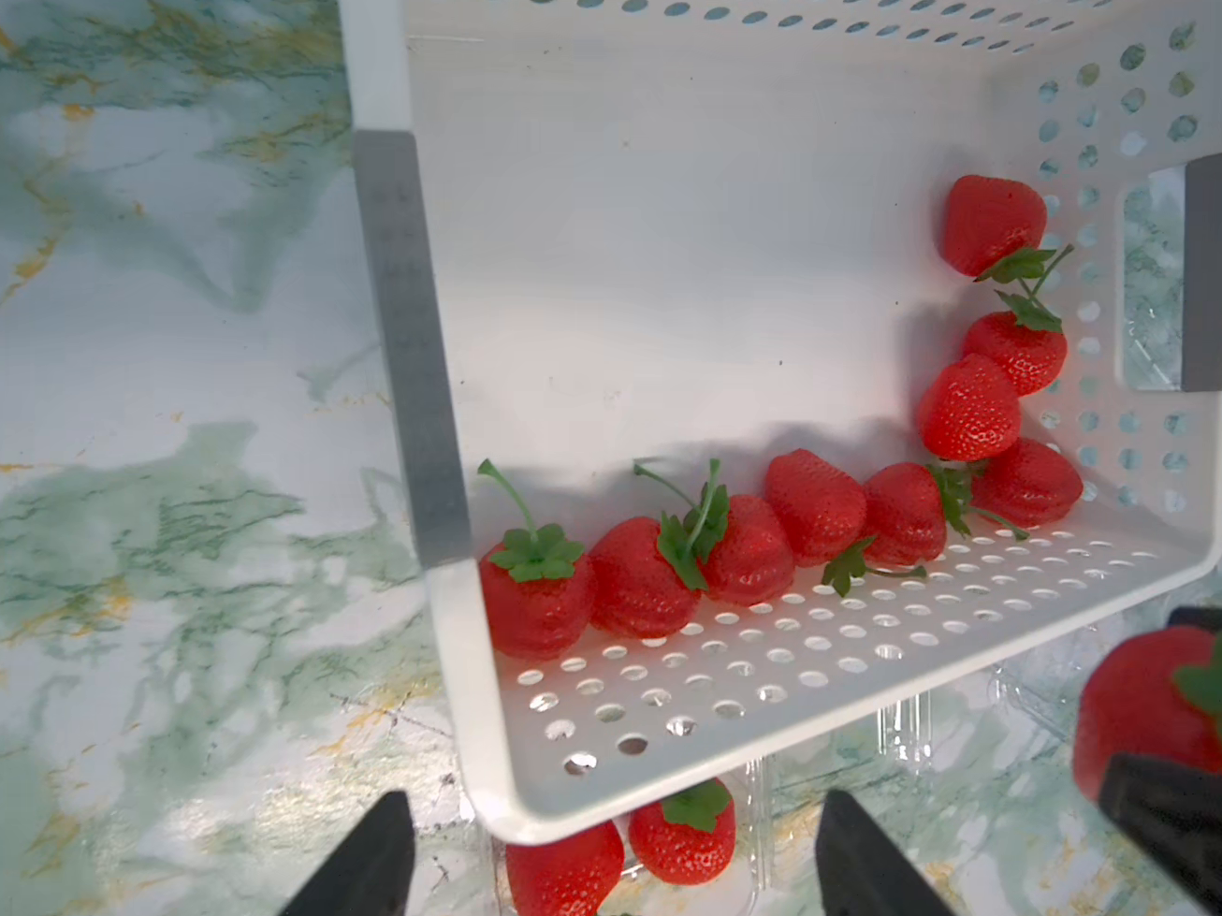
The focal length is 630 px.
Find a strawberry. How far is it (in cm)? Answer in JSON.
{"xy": [682, 833], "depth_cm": 22.6}
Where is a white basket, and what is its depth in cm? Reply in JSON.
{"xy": [676, 181], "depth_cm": 23.1}
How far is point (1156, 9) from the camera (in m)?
0.231
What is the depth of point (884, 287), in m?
0.272
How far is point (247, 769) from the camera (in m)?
0.196
